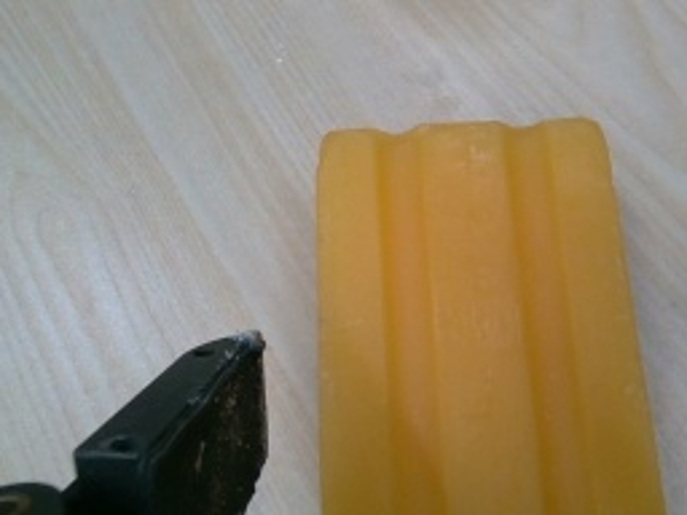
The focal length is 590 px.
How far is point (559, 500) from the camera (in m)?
0.12
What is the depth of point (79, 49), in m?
0.18
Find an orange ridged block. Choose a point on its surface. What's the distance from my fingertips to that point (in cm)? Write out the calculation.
Where the fingertips would meet: at (474, 355), depth ≈ 11.2 cm
Orange ridged block: at (484, 363), depth ≈ 12.6 cm
Forward = object depth − fingertip depth = 12.6 − 11.2 = 1.4 cm
Right of the fingertips ≈ 0.3 cm
Down from the fingertips ≈ 0.3 cm
Straight-line distance = √(forward² + right² + down²) = √(1.4² + 0.3² + 0.3²) = 1.5 cm
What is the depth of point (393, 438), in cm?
12.2
